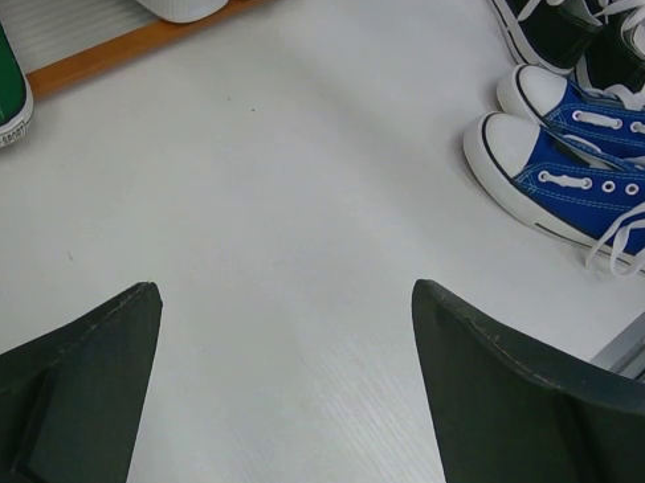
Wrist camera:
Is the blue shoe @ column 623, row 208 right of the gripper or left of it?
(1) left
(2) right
(2)

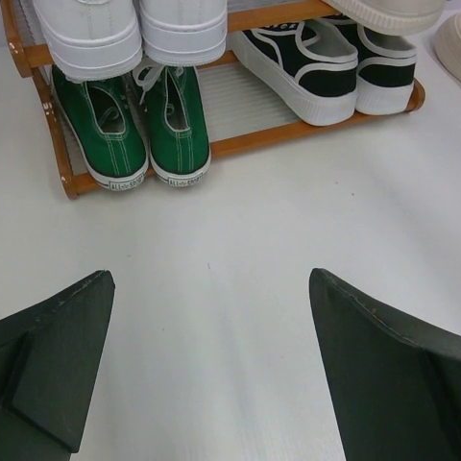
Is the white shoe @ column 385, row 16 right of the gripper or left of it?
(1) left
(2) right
(2)

